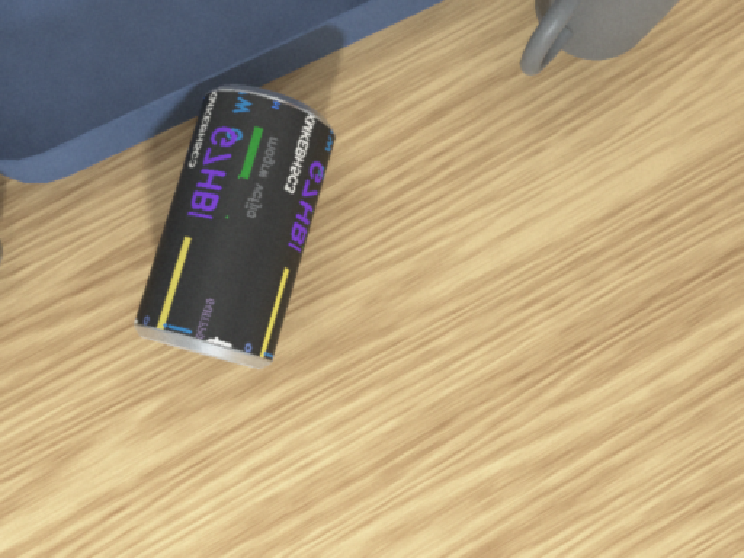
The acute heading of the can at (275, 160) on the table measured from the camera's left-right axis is 75 degrees.
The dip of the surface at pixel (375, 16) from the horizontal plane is 90 degrees.
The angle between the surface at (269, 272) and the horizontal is 47 degrees.
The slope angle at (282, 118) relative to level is 21 degrees.
